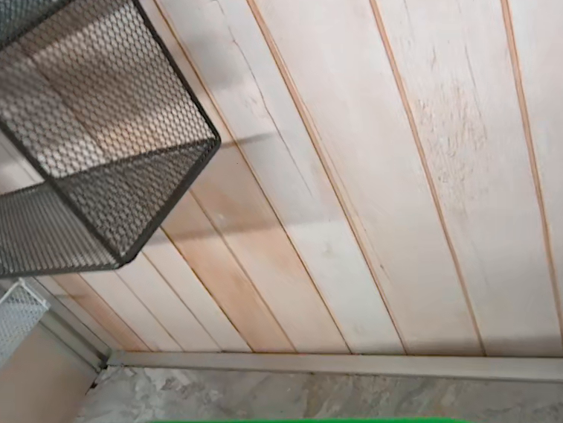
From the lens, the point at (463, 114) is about 12.8in away.
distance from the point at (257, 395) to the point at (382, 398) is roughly 6.0in
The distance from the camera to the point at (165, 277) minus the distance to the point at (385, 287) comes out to 5.5in.
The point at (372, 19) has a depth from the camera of 12.6in.
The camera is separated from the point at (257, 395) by 21.2in.
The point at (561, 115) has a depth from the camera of 11.6in.
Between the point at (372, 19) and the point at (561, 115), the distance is 5.0in.
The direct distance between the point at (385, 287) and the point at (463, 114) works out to 6.9in.
